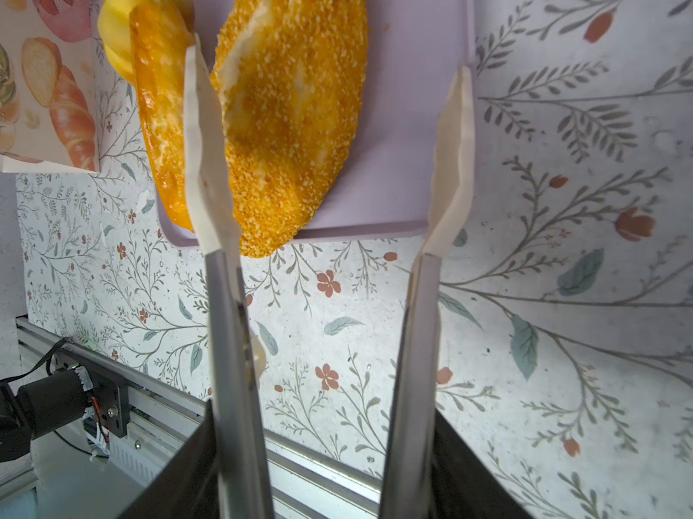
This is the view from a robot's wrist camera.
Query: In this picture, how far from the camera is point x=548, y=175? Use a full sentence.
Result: Looking through the camera, point x=548, y=175 is about 0.142 metres away.
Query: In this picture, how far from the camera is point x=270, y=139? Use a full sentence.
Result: Looking through the camera, point x=270, y=139 is about 0.135 metres away.
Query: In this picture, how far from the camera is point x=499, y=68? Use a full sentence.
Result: Looking through the camera, point x=499, y=68 is about 0.145 metres away.
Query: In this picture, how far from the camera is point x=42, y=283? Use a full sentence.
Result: Looking through the camera, point x=42, y=283 is about 0.444 metres away.
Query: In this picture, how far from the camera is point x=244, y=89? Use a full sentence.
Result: Looking through the camera, point x=244, y=89 is about 0.130 metres away.
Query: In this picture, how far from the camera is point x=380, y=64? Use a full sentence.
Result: Looking through the camera, point x=380, y=64 is about 0.168 metres away.
